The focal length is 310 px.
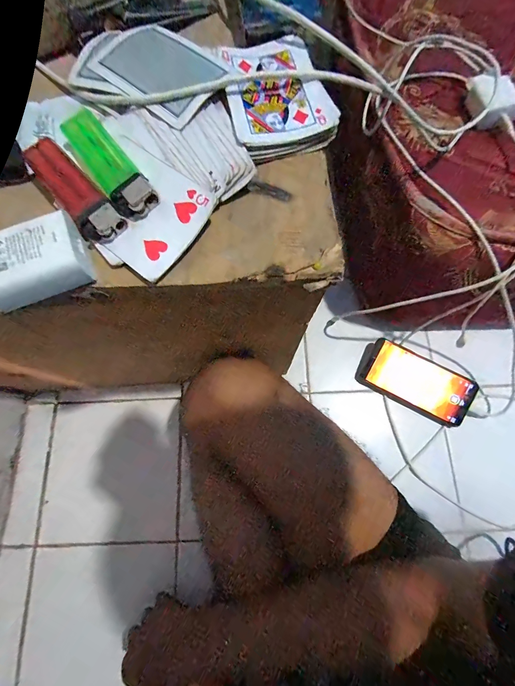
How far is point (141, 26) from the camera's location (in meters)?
0.22

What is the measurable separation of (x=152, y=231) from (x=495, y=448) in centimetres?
56.4

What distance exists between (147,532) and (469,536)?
0.46 metres

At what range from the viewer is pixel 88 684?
15.91 inches

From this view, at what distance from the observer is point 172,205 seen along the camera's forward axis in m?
0.19

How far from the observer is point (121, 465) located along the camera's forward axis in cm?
48.6

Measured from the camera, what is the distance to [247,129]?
0.651ft

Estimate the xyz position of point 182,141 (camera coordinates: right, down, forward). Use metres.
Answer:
(-0.047, -0.127, 0.197)

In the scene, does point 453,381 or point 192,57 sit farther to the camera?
point 453,381

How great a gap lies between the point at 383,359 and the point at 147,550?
0.44 metres

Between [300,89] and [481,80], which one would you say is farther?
[481,80]

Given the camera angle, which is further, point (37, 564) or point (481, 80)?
point (37, 564)

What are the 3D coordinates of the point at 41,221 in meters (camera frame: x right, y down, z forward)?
(-0.116, -0.066, 0.169)

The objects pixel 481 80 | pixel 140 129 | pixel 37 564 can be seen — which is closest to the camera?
pixel 140 129

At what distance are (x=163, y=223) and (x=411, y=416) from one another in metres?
0.46

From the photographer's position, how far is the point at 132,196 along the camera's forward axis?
17.9cm

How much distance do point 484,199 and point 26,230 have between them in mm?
435

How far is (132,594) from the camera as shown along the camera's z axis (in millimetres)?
408

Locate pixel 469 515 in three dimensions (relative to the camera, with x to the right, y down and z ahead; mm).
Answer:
(302, 246, 447)

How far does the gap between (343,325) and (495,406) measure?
0.27 m

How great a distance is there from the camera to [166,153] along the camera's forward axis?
0.20m

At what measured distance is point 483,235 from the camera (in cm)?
33.0

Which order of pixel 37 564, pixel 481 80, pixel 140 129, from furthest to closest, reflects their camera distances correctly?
1. pixel 37 564
2. pixel 481 80
3. pixel 140 129
